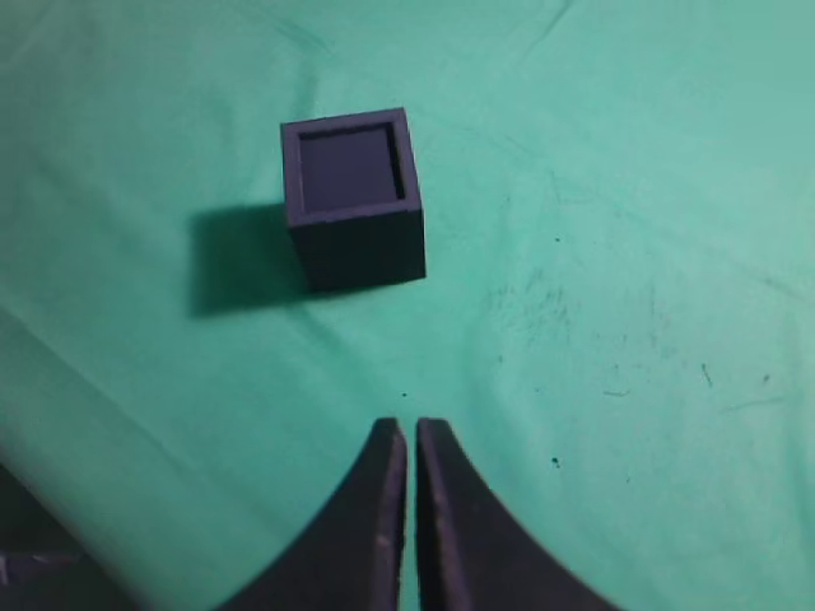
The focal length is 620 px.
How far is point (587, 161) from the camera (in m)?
0.47
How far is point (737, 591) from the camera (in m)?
0.33
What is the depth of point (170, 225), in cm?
46.4
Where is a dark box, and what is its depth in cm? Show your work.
Pixel: (353, 196)
Endpoints: (342, 116), (364, 287)
Apparent size = sqrt((364 - 342)**2 + (287 - 116)**2) = 172 px
Actual size ~ 11.3 cm
Distance from the camera = focal length * actual size / apparent size = 620 * 11.3 / 172 = 40.7 cm
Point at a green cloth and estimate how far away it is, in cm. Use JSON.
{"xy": [611, 191], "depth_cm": 45.9}
